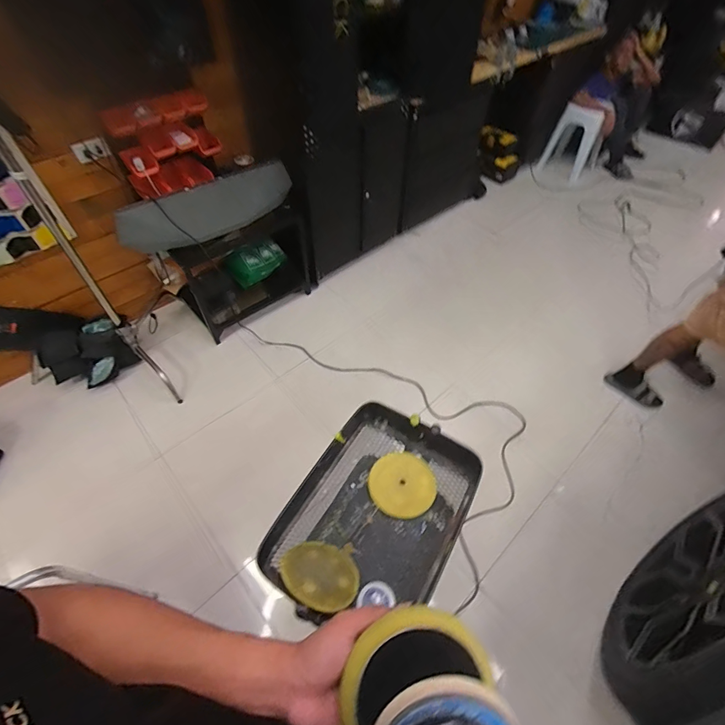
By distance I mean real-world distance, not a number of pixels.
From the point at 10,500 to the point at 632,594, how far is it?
2.432 meters

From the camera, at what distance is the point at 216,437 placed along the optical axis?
1.738 m

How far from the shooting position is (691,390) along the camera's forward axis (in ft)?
6.603

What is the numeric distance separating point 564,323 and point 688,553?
4.376 ft

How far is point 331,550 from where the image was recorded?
767 mm

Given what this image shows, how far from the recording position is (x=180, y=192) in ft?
5.494

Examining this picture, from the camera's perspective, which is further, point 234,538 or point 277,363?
point 277,363

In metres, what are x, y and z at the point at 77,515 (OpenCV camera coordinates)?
(-1.206, 0.651, 1.624)

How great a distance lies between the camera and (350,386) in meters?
1.911

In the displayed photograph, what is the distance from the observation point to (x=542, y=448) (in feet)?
5.565

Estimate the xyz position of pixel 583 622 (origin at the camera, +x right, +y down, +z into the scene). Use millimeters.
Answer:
(743, 872, 1286)

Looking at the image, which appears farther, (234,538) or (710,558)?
(234,538)

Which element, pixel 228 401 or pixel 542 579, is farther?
pixel 228 401

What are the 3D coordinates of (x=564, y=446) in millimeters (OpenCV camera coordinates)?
(901, 374, 1704)

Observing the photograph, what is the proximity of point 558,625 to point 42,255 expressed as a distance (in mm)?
2601

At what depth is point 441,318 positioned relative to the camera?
7.055ft

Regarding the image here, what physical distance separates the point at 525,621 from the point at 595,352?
1368mm

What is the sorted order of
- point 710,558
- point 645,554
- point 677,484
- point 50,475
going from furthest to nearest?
1. point 50,475
2. point 677,484
3. point 645,554
4. point 710,558

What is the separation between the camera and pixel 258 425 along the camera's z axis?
1.791 meters

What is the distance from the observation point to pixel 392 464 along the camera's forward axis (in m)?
0.880

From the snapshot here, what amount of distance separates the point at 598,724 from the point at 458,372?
51.22 inches

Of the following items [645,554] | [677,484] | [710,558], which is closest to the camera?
[710,558]

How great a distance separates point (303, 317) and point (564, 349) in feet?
4.756
